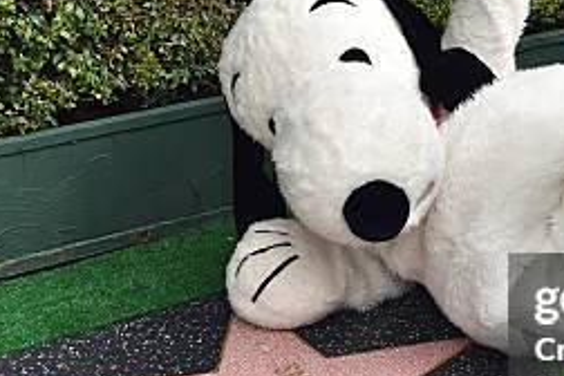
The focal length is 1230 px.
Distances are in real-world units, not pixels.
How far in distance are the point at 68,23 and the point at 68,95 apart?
0.61 ft

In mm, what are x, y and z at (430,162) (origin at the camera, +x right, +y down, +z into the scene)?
(298, -52, 2452)

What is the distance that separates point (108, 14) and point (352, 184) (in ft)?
3.72

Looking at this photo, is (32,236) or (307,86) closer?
(307,86)

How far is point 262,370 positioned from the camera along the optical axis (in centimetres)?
272

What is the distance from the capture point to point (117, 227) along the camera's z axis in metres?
3.34

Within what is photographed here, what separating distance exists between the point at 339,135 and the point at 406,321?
28.1 inches

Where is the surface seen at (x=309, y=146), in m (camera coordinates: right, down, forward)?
(0.05, -0.08, 2.38)

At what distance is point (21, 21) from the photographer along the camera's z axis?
3103mm

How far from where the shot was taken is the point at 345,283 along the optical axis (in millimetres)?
2857

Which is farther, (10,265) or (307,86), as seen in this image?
(10,265)

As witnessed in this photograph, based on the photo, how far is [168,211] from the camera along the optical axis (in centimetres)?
340

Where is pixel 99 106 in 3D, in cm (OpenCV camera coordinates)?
(-50, -22, 342)

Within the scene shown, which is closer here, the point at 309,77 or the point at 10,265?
the point at 309,77

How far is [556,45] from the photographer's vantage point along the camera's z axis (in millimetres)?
4113

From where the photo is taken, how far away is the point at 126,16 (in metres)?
3.24

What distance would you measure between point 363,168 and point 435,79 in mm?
507

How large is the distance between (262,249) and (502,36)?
2.91 feet

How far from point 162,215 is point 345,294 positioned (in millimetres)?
725

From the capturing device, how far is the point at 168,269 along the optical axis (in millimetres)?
3207

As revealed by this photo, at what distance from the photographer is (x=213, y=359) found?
9.08ft
